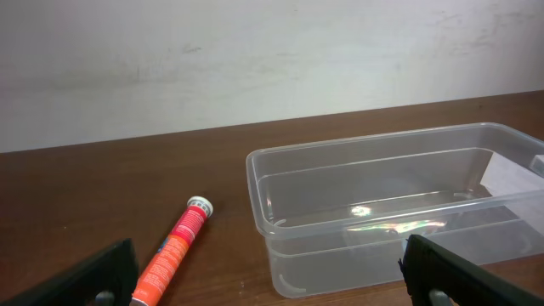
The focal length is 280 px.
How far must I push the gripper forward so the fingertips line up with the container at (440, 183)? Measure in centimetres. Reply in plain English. In the gripper's forward direction, the gap from the tips to the container measures 24.9cm.
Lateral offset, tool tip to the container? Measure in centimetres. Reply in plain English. The side offset from the fingertips to the container works out to 22.9cm right.
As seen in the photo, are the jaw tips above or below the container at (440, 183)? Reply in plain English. The jaw tips appear below the container at (440, 183) in the photo.
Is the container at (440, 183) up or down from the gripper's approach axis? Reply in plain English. In the end effector's frame, the vertical direction toward the container at (440, 183) is down.
